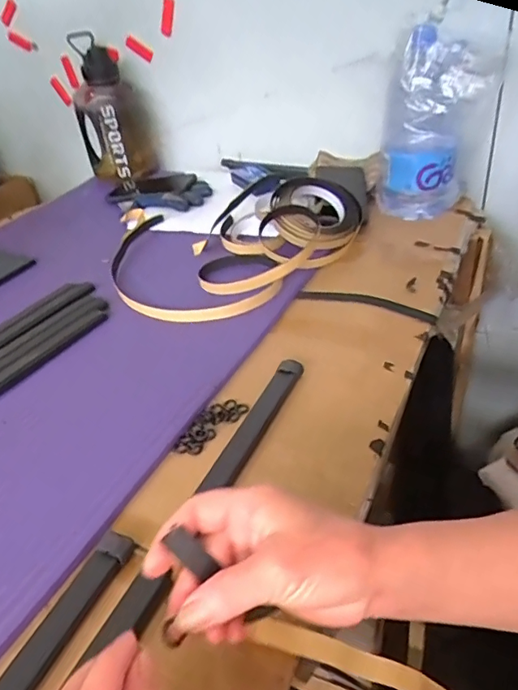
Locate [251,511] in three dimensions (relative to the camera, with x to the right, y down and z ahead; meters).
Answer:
(-0.004, 0.088, 0.270)

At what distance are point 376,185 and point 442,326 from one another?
0.279 m

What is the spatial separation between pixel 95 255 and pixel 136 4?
54.1cm

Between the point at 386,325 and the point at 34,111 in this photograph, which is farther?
the point at 34,111

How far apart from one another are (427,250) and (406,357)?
242 mm

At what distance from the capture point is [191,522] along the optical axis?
0.277 meters

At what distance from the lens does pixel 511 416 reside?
1.071m

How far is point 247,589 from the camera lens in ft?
0.801

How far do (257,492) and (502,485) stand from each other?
64.3 centimetres

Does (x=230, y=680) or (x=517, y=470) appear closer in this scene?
(x=230, y=680)

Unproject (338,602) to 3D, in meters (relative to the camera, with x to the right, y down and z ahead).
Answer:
(0.039, 0.125, 0.247)

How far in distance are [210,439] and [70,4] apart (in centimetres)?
101.8

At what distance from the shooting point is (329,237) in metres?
0.699

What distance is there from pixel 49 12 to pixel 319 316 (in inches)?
37.49

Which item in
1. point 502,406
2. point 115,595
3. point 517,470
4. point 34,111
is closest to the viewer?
point 115,595

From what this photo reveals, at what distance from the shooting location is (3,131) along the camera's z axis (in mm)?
1341

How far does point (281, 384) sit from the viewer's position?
478 mm

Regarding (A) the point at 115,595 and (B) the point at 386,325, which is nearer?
(A) the point at 115,595

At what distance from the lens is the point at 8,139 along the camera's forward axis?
53.13 inches

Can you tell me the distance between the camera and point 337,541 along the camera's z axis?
255 millimetres

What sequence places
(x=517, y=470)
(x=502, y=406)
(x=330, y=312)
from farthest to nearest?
(x=502, y=406), (x=517, y=470), (x=330, y=312)

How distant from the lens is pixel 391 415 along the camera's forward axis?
1.535 ft

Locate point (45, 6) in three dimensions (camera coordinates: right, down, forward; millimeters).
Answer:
(-437, -695, 1046)
